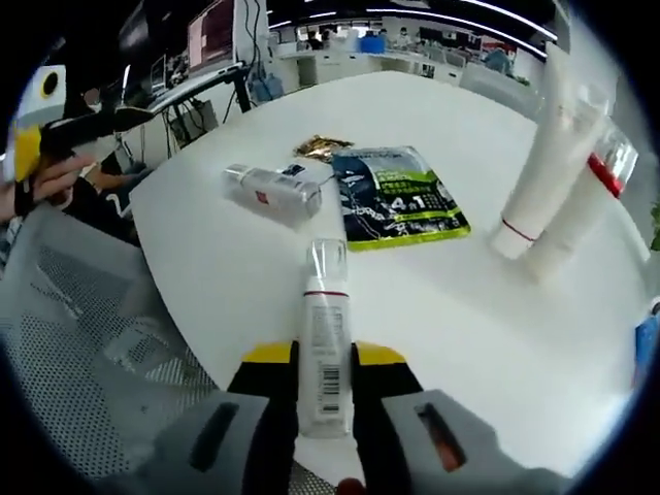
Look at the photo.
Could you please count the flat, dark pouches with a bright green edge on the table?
There is one.
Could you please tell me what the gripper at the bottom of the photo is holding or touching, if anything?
It is holding a white bottle with a clear cap and a barcode on it.
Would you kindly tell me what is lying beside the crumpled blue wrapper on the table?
The crumpled wrapper is gold, not blue; a dark pouch lies beside it.
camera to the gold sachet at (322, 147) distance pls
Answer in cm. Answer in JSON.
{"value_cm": 27.6}
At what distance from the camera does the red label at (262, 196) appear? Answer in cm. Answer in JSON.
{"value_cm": 20.2}
